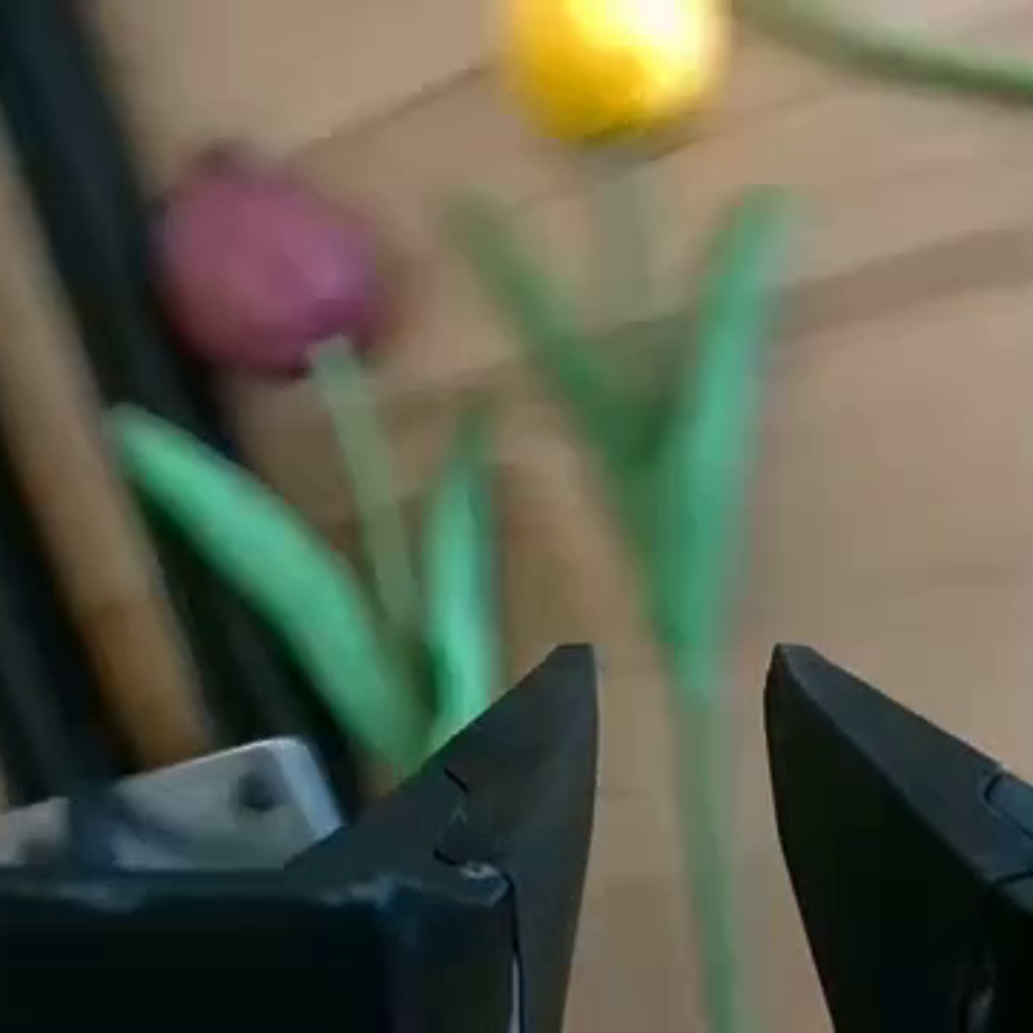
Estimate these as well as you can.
which direction does the yellow bud at pixel [612, 61] need to be dragged to reach the pink tulip bud at pixel [268, 262], right or left? Answer in JSON. -> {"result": "left"}
Toward the yellow bud at pixel [612, 61], does the pink tulip bud at pixel [268, 262] need to move up or down in the image? Answer in JSON. -> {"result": "up"}
Is the pink tulip bud at pixel [268, 262] skinnier than 10 cm? Answer in JSON. -> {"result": true}
